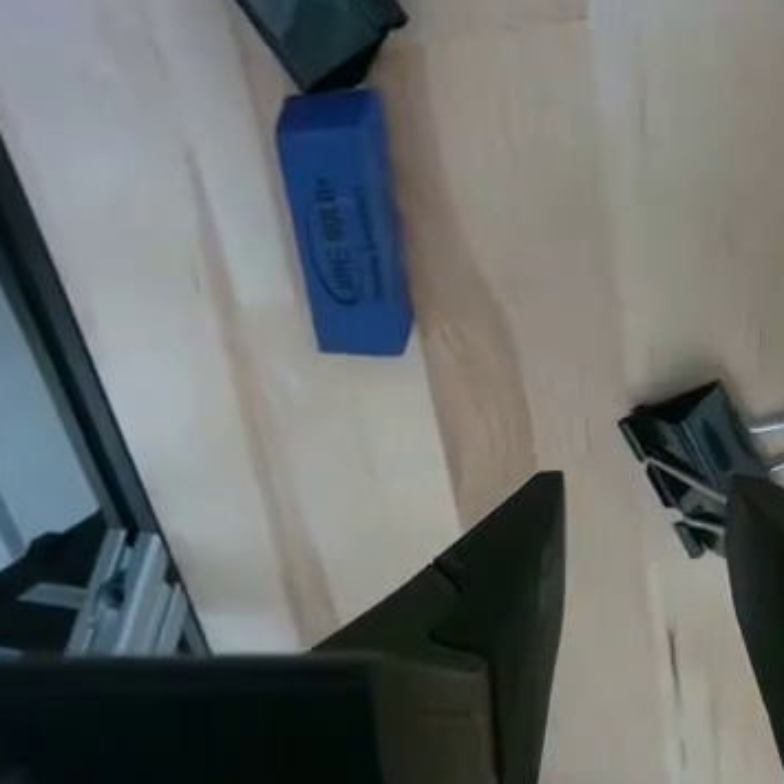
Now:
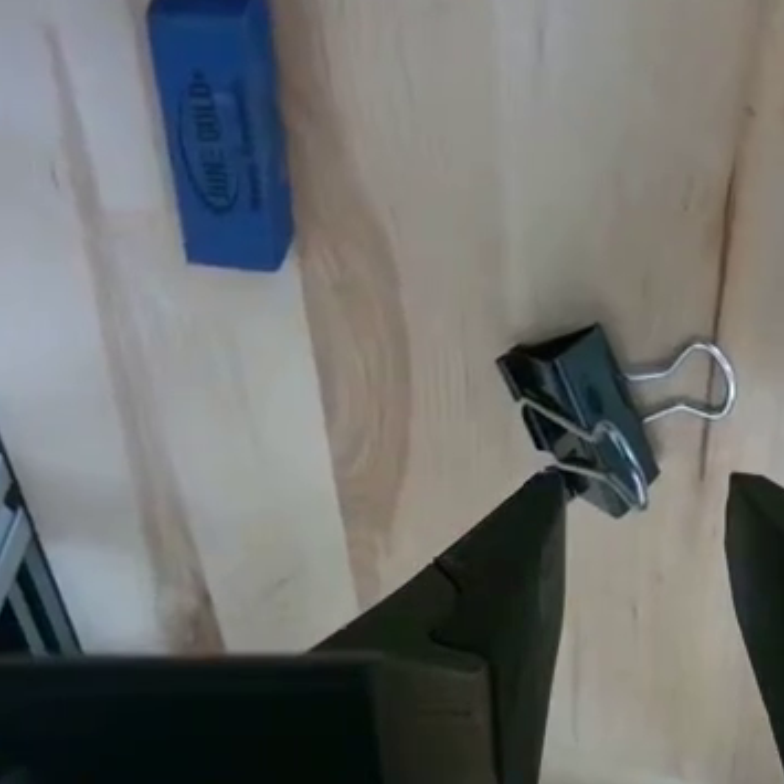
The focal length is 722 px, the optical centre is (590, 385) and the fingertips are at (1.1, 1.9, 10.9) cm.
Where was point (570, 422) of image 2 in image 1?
[695, 479]
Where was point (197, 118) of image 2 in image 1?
[322, 220]
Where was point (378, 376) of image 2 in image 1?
[502, 444]
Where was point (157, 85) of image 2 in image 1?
[286, 194]
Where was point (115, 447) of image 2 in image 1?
[258, 520]
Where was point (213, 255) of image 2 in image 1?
[342, 343]
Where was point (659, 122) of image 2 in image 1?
[767, 181]
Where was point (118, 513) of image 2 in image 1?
[263, 585]
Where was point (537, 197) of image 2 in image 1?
[650, 263]
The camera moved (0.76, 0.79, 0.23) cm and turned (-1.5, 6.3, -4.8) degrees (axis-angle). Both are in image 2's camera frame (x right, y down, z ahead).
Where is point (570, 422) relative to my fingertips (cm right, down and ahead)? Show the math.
Match in image 1: (695, 479)
Lens distortion: small
Corrected for the turn = (695, 479) rotated by (1.5, -6.3, 4.8) degrees = (607, 464)
Shift in y = 464 - 422 = 42 px
Pixels from centre = 464 - 385 = 79 px
Depth = (focal length × move down - pixels from centre × move ahead) / shift = (722 × 0.79 - 79 × 0.23) / 42 = (570.38 - 18.17) / 42 = 552.21 / 42 = 13.1 cm
Right of the camera = (x - centre x) × depth / focal length = (570 - 590) × 13.1 / 722 = -0.4 cm
Down from the camera = (y - centre y) × depth / focal length = (422 - 385) × 13.1 / 722 = 0.7 cm
Offset = (right, down, depth) - fingertips = (-0.4, 0.7, 13.1) - (1.1, 1.9, 10.9) = (-1.5, -1.2, 2.2) cm
Between the fingers? no
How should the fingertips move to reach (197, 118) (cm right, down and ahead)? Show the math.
Match in image 1: (322, 220)
Lens distortion: small
Corrected for the turn = (322, 220) rotated by (1.5, -6.3, 4.8) degrees = (242, 165)
Shift in y = 165 - 118 = 47 px
Pixels from centre = 165 - 385 = -220 px
Depth = (focal length × move down - pixels from centre × move ahead) / shift = (722 × 0.79 - (-220) × 0.23) / 47 = (570.38 - (-50.6)) / 47 = 620.98 / 47 = 13.2 cm
Right of the camera = (x - centre x) × depth / focal length = (197 - 590) × 13.2 / 722 = -7.2 cm
Down from the camera = (y - centre y) × depth / focal length = (118 - 385) × 13.2 / 722 = -4.9 cm
Offset = (right, down, depth) - fingertips = (-7.2, -4.9, 13.2) - (1.1, 1.9, 10.9) = (-8.3, -6.8, 2.3) cm
Between the fingers? no
